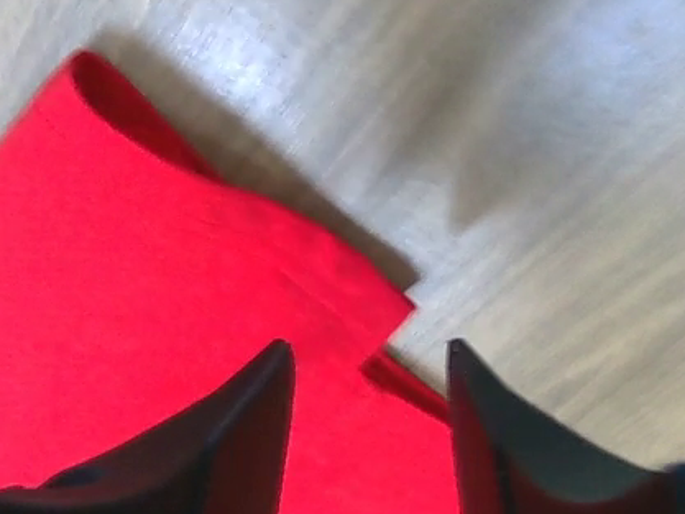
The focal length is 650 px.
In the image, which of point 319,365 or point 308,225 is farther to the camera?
point 319,365

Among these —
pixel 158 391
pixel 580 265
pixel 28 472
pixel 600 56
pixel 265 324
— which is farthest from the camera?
pixel 28 472

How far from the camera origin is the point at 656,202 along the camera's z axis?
15.7 centimetres

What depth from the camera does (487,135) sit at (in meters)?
0.155

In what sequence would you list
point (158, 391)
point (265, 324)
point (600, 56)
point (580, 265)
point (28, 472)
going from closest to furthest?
point (600, 56) < point (580, 265) < point (265, 324) < point (158, 391) < point (28, 472)

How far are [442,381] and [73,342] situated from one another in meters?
0.115

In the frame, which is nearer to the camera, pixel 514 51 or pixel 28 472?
pixel 514 51

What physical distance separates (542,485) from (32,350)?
18.7 cm

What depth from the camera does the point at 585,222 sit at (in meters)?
0.163

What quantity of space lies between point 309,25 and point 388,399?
112 millimetres

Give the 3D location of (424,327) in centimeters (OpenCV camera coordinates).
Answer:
(2.4, 2.1, 18.7)

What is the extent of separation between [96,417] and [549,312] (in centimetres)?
15.4

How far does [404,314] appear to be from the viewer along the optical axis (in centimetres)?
18.3

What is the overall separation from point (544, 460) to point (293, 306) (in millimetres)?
117

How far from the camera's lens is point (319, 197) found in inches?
6.69

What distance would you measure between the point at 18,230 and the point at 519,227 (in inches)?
5.42

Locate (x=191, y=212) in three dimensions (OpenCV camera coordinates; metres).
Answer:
(-0.040, -0.012, 0.176)

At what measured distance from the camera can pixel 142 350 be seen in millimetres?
204

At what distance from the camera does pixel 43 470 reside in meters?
0.241

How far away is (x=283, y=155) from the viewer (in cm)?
16.5

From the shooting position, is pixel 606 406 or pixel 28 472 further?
pixel 28 472

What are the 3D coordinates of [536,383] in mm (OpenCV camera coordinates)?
(59, 39, 192)

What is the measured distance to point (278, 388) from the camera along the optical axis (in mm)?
124
